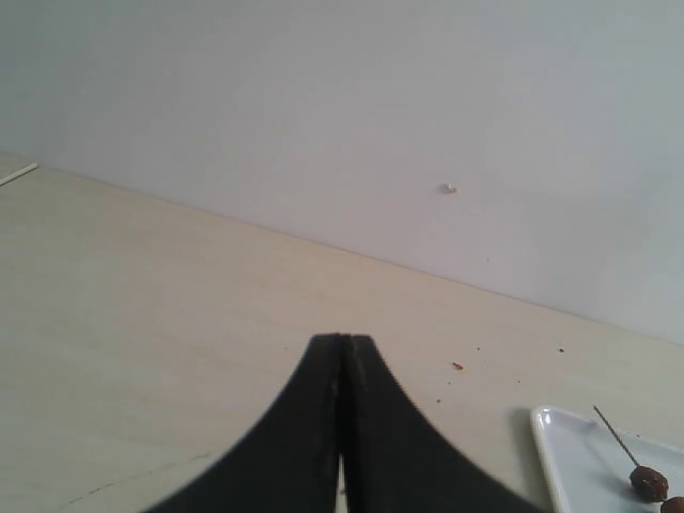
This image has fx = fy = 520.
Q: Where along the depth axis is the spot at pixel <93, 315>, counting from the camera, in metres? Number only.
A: 0.44
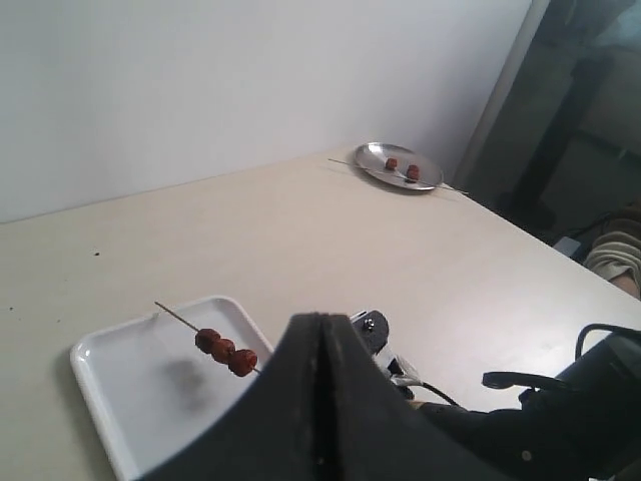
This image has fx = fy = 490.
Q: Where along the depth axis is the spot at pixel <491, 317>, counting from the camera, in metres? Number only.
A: 0.72
